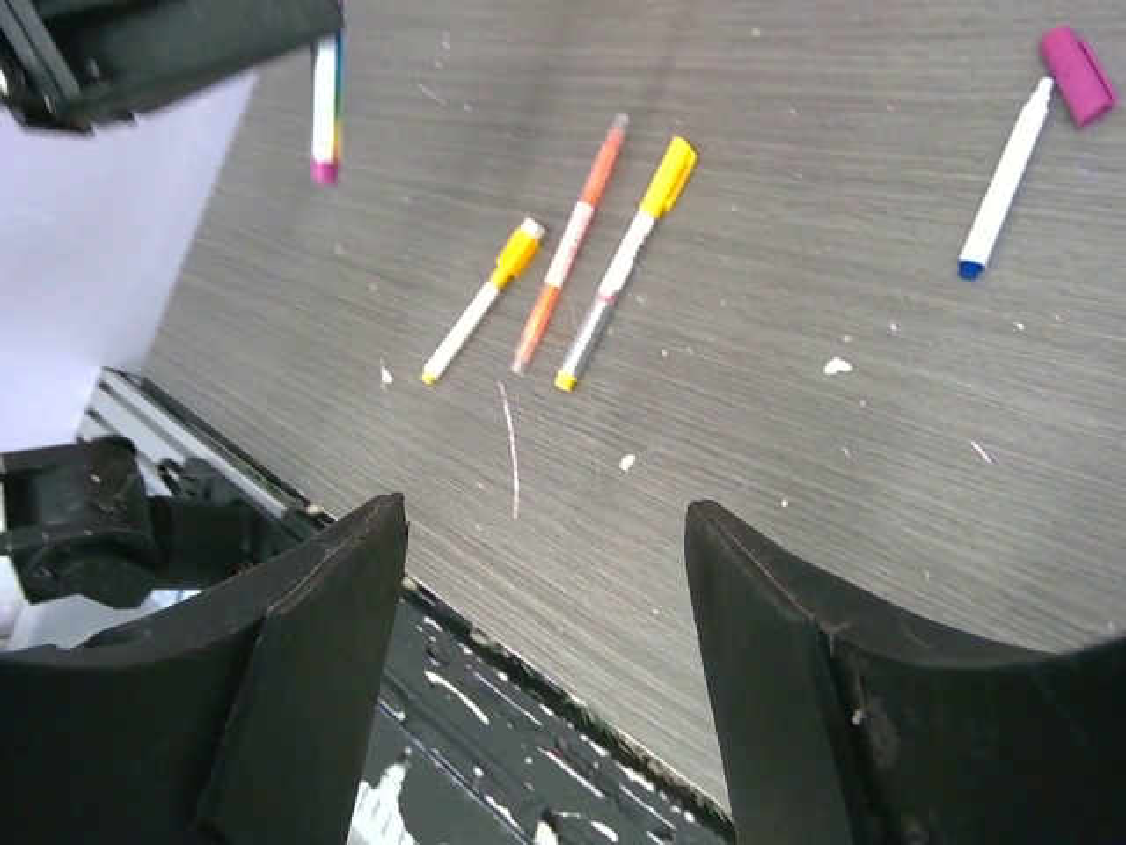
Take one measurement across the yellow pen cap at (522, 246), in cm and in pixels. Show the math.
Actual size ≈ 4.3 cm
Endpoints: (496, 286), (538, 223)
Apparent size = √((538 - 496)² + (286 - 223)²) = 76 px
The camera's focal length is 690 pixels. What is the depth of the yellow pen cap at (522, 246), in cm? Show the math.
Depth = focal length × actual size / apparent size = 690 × 4.3 / 76 = 39.0 cm
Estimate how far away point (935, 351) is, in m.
0.28
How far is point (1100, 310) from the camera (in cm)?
25.0
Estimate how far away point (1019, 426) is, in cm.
25.7
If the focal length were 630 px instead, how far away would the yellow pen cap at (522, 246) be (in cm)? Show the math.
Depth = focal length × actual size / apparent size = 630 × 4.3 / 76 = 35.6 cm
